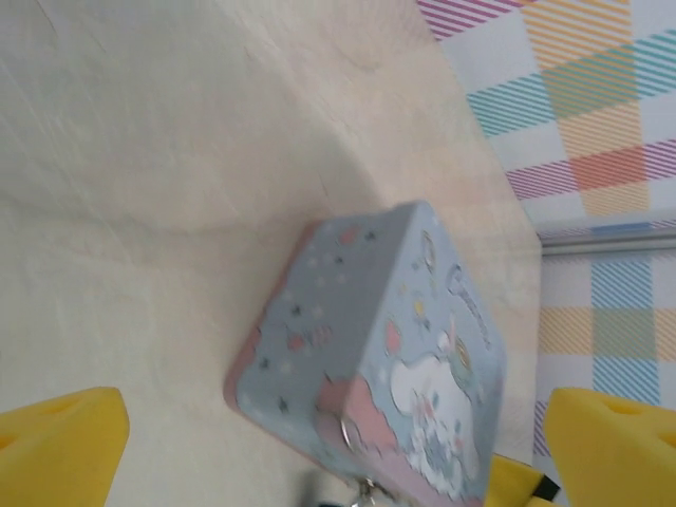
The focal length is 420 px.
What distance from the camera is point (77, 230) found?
0.503 ft

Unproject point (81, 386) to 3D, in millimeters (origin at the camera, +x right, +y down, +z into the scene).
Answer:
(-92, 48, 151)

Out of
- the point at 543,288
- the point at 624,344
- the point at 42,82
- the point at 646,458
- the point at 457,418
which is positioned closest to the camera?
the point at 646,458

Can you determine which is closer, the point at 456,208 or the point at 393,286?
the point at 393,286

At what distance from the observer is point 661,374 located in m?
0.646

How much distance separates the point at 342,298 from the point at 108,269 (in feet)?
0.322

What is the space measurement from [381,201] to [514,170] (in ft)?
1.321

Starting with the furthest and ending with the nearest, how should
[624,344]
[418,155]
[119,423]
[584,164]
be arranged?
[624,344], [584,164], [418,155], [119,423]

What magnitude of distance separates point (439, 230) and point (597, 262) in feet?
2.305

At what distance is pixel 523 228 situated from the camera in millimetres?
670

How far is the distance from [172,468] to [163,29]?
195mm

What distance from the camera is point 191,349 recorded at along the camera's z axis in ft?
0.615

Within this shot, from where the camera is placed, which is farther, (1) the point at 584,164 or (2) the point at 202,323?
(1) the point at 584,164

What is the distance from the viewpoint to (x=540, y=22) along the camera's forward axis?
418mm

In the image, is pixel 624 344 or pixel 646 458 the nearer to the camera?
pixel 646 458

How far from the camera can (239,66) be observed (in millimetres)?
220

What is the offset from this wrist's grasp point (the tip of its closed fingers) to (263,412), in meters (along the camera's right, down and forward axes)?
(-0.031, 0.034, 0.088)

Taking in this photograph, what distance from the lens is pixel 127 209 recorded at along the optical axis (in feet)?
0.553

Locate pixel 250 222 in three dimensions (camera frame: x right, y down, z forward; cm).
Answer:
(-4.3, -1.7, 22.0)

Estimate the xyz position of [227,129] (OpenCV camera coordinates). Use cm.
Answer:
(-5.3, -6.4, 21.1)

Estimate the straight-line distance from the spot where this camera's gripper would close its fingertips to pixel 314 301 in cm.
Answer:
11.0

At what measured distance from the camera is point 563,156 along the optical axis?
590mm

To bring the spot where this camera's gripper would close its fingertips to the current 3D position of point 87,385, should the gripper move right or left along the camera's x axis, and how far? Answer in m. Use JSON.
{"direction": "left", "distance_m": 0.091}

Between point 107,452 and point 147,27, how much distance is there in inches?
6.79

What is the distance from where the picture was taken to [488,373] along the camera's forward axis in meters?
0.272

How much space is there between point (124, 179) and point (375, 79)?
0.231 meters

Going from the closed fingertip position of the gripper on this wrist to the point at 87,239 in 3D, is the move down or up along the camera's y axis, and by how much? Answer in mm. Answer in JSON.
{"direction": "up", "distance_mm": 41}
